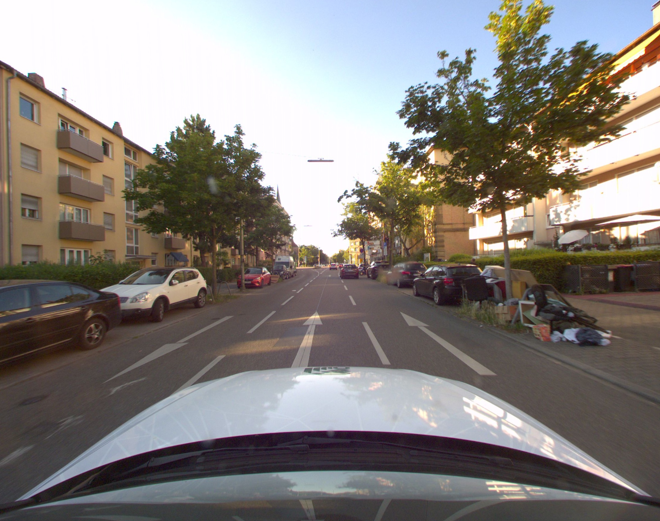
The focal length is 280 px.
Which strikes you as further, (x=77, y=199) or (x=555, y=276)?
(x=77, y=199)

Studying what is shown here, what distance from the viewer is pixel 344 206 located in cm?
3819

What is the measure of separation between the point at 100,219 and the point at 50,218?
11.9 ft

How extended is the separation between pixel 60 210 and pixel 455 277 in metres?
22.8

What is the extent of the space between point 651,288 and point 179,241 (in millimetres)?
33301

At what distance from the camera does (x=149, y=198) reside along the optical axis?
1155cm

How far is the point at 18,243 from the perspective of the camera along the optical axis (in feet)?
48.0

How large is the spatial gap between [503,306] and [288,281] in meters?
21.4

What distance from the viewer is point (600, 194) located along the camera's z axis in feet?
56.2

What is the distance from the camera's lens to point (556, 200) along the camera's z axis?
20.8m

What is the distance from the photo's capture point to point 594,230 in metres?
17.7

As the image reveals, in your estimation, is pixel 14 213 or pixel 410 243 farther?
pixel 410 243

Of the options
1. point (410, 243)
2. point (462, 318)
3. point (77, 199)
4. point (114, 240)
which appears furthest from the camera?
point (410, 243)

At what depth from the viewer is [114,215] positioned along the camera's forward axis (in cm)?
2136

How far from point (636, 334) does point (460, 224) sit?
31948mm

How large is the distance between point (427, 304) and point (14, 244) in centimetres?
2078

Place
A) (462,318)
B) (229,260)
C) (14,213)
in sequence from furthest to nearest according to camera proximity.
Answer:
(229,260), (14,213), (462,318)

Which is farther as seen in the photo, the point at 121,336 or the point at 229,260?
the point at 229,260

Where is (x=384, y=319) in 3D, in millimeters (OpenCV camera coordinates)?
(1485, 1592, 7715)

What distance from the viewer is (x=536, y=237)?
71.2ft

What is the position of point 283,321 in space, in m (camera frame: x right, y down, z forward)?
(-1.26, 1.63, 7.64)

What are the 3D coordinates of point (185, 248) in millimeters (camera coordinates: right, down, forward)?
(-16562, -1405, 31669)

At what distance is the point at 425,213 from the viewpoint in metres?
34.7
